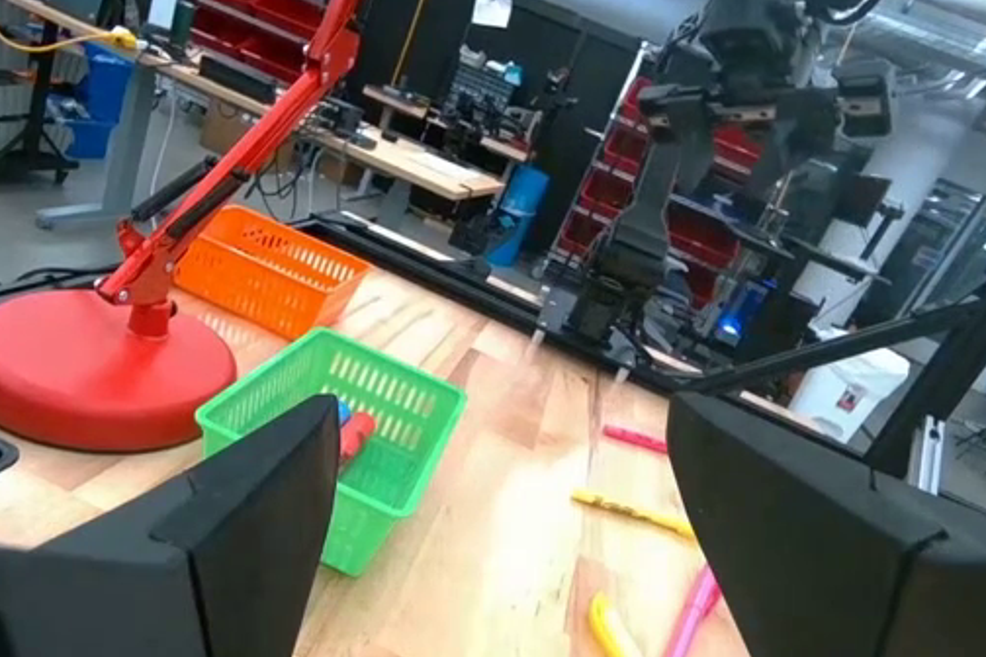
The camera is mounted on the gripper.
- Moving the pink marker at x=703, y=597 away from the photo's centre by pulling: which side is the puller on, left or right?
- right
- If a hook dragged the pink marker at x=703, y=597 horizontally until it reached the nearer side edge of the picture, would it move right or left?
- right
